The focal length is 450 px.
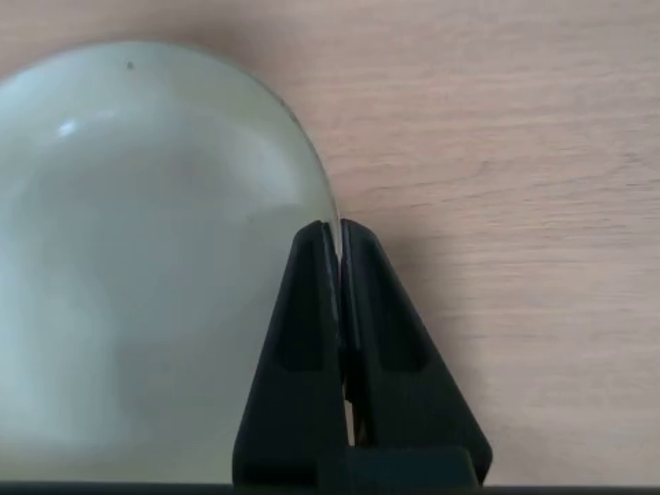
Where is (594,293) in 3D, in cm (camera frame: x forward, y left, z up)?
(15.0, -8.5, -1.5)

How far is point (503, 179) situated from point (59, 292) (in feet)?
0.550

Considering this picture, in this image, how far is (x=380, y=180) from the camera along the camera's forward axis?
0.555ft

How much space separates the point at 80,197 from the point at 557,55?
0.192 metres

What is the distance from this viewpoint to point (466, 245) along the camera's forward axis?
0.159m

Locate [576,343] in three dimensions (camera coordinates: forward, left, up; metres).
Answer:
(0.146, -0.077, -0.030)

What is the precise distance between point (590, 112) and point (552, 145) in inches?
0.81

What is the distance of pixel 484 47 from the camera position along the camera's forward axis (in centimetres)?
18.6

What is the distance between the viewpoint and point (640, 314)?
0.147 metres

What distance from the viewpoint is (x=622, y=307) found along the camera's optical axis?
5.84 inches

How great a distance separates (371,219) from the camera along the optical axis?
0.164 metres

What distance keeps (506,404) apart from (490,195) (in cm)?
7.1

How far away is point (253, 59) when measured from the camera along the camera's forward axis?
7.61 inches

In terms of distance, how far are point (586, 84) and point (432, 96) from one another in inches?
2.26

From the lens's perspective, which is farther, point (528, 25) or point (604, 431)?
point (528, 25)

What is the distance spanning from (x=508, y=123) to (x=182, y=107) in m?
0.121

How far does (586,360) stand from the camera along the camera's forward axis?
0.144 m

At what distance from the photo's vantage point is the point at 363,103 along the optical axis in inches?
7.14

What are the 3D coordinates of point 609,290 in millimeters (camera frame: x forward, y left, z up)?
(150, -90, -14)

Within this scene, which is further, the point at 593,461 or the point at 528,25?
the point at 528,25
